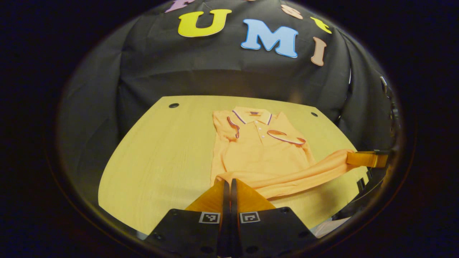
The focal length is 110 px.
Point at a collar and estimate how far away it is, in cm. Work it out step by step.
Location: (244, 113)
Endpoints: (235, 114), (271, 118)
Size in pixels = √((271 − 235)² + (118 − 114)²) = 36 px
True size ≈ 16.8 cm
Distance from the camera = focal length × true size / size in pixels = 110 × 16.8 / 36 = 51.3 cm
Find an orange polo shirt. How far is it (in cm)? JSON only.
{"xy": [263, 156], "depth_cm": 33.3}
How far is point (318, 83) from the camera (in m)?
0.604
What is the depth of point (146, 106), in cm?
74.7
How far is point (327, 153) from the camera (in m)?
0.348
